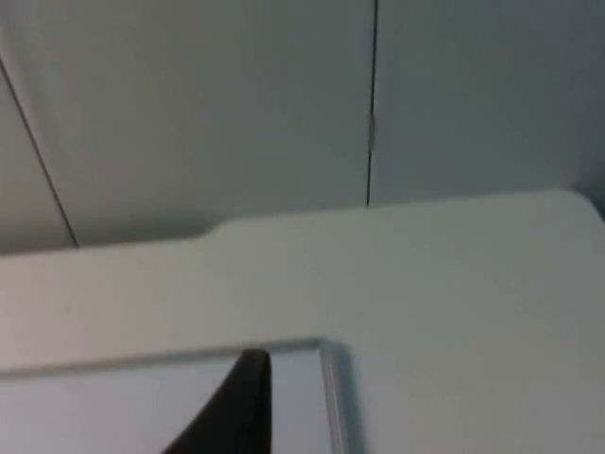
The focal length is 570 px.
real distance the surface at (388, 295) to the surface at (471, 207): 20.1cm
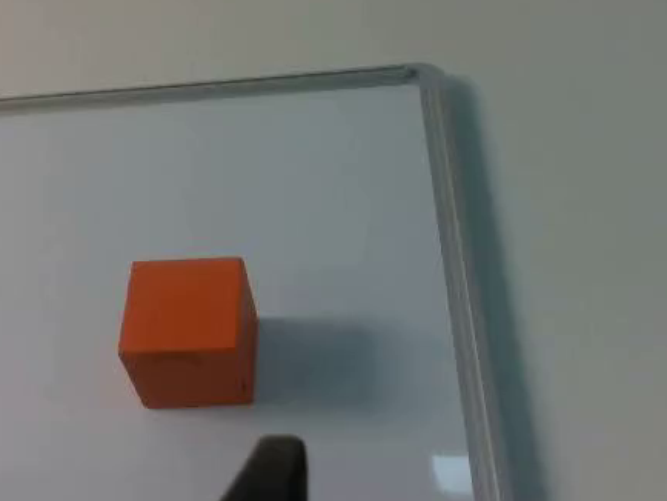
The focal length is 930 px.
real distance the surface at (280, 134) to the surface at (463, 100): 11.2cm
